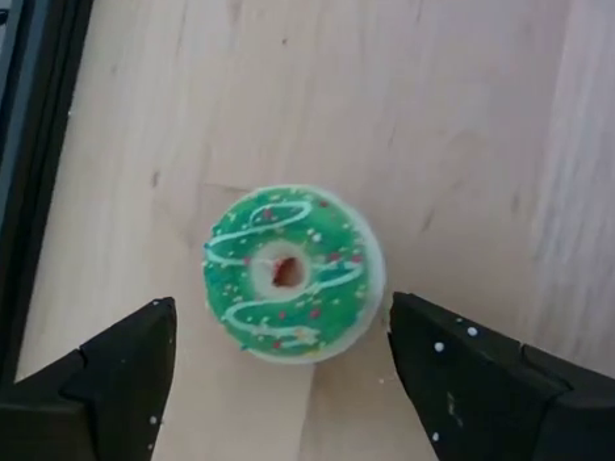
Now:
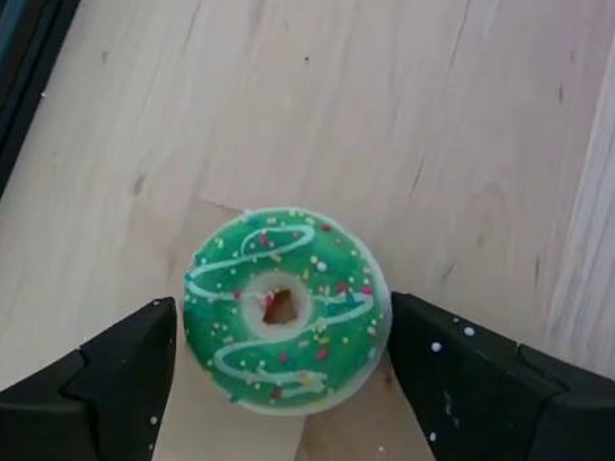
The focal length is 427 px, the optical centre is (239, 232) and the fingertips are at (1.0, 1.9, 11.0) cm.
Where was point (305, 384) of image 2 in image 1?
[300, 337]
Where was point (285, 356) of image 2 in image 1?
[284, 314]
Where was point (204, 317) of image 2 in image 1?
[218, 279]
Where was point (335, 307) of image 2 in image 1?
[327, 273]
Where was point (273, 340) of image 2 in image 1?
[276, 300]
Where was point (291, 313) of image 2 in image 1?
[297, 276]
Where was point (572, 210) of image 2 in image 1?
[545, 146]
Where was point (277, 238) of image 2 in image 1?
[280, 213]
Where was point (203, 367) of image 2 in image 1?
[217, 320]
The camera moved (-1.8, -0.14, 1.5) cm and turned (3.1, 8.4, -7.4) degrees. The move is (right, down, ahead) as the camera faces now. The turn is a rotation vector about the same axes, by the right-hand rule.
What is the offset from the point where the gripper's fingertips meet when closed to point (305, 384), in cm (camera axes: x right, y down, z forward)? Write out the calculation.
Match in image 1: (300, 337)
Lens distortion: small
Without the rotation = (300, 337) rotated by (-3.1, -8.4, 7.4) degrees = (222, 364)
Shift in x = 222 − 305 = -83 px
Pixels from centre = 222 − 239 = -17 px
Depth = (focal length × move right − pixels from centre × move ahead) ÷ shift = (427 × (-1.8) − (-17) × 1.5) ÷ (-83) = (-768.6 − (-25.5)) ÷ (-83) = -743.1 ÷ (-83) = 9.0 cm
Right of the camera = (x − centre x) × depth ÷ focal length = (305 − 239) × 9.0 ÷ 427 = 1.4 cm
Down from the camera = (y − centre y) × depth ÷ focal length = (384 − 232) × 9.0 ÷ 427 = 3.2 cm
Offset = (right, down, depth) − fingertips = (1.4, 3.2, 9.0) − (1.0, 1.9, 11.0) = (0.4, 1.3, -2.0) cm
Would the fingertips close on that exact spot? yes
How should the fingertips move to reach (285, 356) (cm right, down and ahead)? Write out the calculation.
Match in image 1: (284, 314)
Lens distortion: small
Without the rotation = (284, 314) rotated by (-3.1, -8.4, 7.4) degrees = (209, 339)
Shift in x = 209 − 285 = -76 px
Pixels from centre = 209 − 239 = -30 px
Depth = (focal length × move right − pixels from centre × move ahead) ÷ shift = (427 × (-1.8) − (-30) × 1.5) ÷ (-76) = (-768.6 − (-45)) ÷ (-76) = -723.6 ÷ (-76) = 9.5 cm
Right of the camera = (x − centre x) × depth ÷ focal length = (285 − 239) × 9.5 ÷ 427 = 1.0 cm
Down from the camera = (y − centre y) × depth ÷ focal length = (356 − 232) × 9.5 ÷ 427 = 2.8 cm
Offset = (right, down, depth) − fingertips = (1.0, 2.8, 9.5) − (1.0, 1.9, 11.0) = (0.0, 0.9, -1.5) cm
Would the fingertips close on that exact spot? yes
